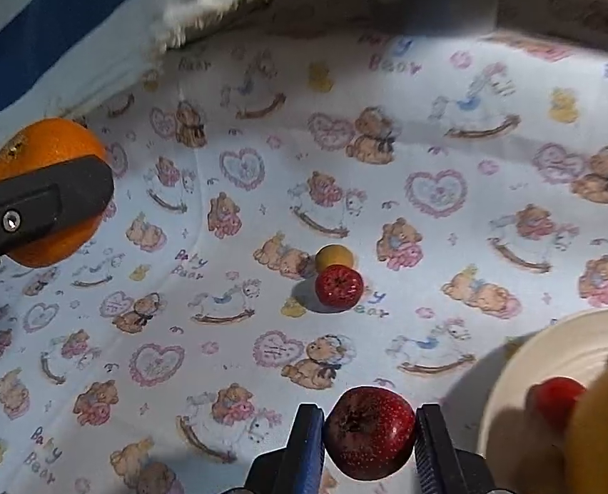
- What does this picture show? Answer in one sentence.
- A gripper holds a small dark red fruit above a cloth printed with bears and rocking horses, with other fruit, a plate and an orange nearby.
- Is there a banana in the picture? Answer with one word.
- No
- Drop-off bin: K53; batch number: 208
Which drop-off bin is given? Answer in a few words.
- K53
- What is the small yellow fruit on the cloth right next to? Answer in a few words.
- A small red fruit
- How far off is the red cherry tomato near column 555, row 397 from whoever took this picture? Spell it out.
- One hundred sixty-three millimetres
